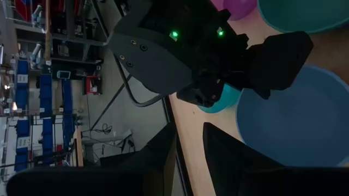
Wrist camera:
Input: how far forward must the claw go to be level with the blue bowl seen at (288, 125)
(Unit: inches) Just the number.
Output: 6.1
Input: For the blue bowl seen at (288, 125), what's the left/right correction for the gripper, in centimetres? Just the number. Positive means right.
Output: 17.1
